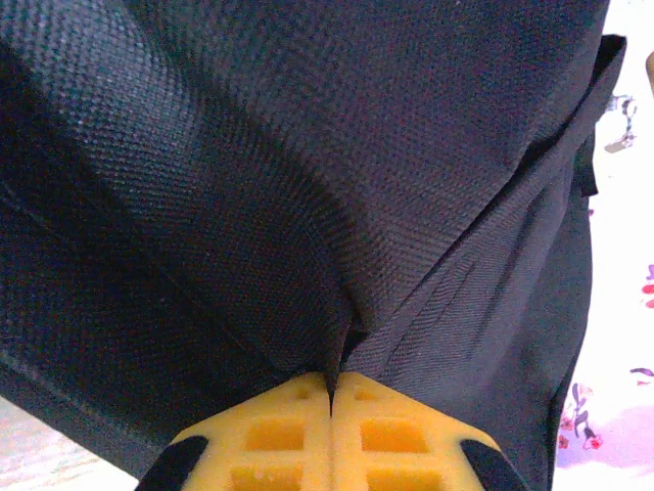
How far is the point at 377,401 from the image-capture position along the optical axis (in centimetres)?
7.6

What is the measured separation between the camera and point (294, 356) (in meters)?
0.098

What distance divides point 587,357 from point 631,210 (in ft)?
0.817

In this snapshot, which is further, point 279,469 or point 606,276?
point 606,276

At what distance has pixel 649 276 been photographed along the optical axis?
2.018 ft

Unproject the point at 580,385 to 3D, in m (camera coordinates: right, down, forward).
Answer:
(0.418, 0.230, 0.654)

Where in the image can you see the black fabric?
(307,206)

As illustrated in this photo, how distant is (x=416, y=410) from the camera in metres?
0.072

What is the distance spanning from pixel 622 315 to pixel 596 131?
0.439 m

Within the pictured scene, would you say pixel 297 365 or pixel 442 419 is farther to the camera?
pixel 297 365

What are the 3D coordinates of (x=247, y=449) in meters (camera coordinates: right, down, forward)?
(-0.013, 0.034, 0.066)

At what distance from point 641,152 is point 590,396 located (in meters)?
0.455

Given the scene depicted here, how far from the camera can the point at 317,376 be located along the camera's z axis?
0.285 ft

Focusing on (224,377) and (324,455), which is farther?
(224,377)

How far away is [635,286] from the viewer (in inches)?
24.59

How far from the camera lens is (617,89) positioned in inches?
11.94

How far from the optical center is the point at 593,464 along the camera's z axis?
0.629 m

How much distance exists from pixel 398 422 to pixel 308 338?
1.23 inches
